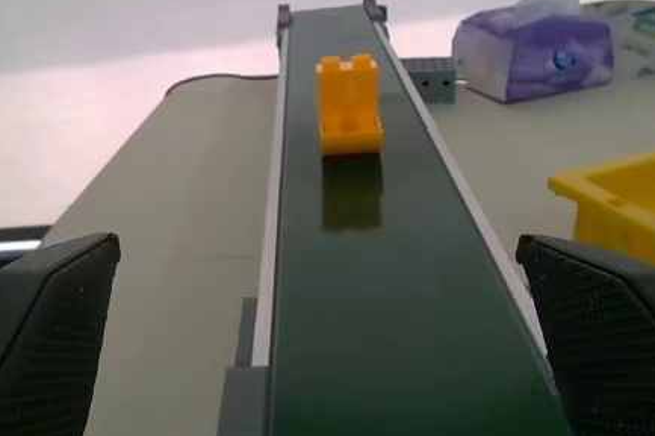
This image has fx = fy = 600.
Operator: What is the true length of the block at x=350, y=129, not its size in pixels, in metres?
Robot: 0.049 m
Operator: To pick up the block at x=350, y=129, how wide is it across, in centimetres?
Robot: 3.1 cm
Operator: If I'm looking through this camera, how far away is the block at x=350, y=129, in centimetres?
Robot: 31.5 cm
